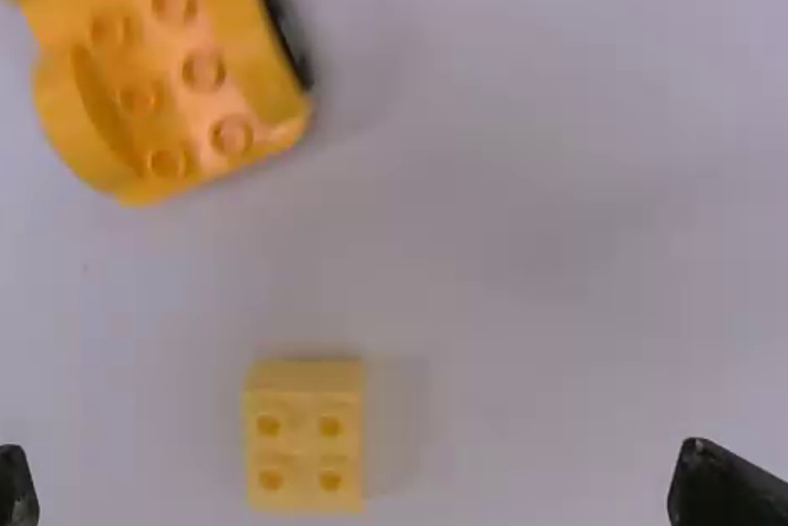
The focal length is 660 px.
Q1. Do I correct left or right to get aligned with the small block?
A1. left

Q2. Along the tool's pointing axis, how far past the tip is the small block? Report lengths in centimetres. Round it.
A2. approximately 6 centimeters

